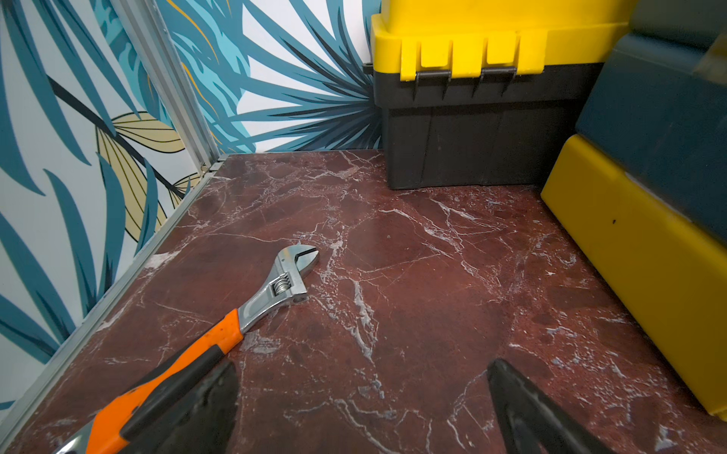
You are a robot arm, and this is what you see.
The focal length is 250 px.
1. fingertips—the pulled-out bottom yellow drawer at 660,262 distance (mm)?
218 mm.
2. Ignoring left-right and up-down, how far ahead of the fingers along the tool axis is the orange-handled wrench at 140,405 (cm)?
3.2 cm.
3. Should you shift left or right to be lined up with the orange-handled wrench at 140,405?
Left.
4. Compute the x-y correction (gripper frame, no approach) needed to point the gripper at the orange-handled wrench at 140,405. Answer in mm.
140 mm left, 78 mm down.
